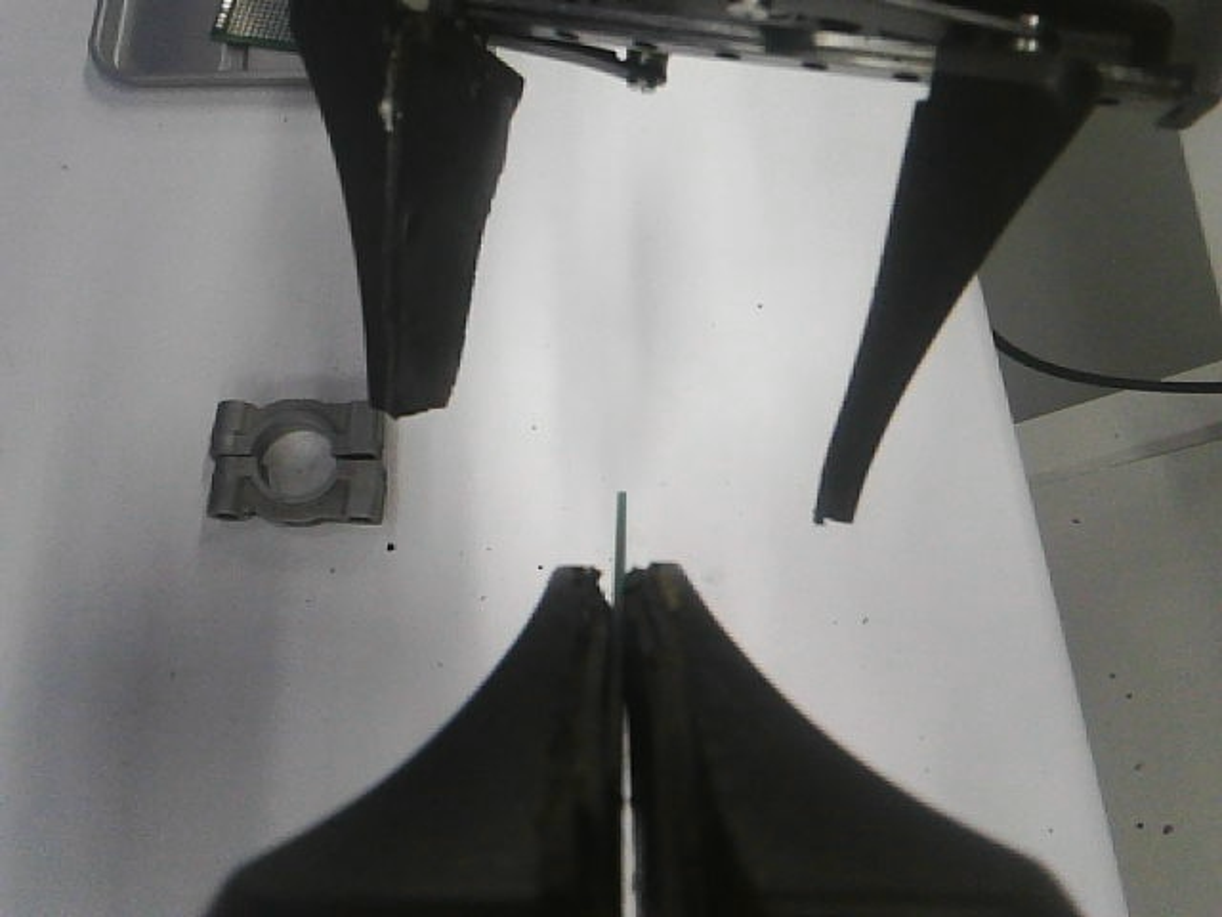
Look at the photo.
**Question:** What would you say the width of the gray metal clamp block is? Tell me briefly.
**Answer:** Just about 53 millimetres.

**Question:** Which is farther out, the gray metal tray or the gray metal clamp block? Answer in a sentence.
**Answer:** The gray metal tray is farther.

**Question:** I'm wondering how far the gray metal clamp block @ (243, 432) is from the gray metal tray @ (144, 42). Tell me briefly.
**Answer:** About 175 millimetres apart.

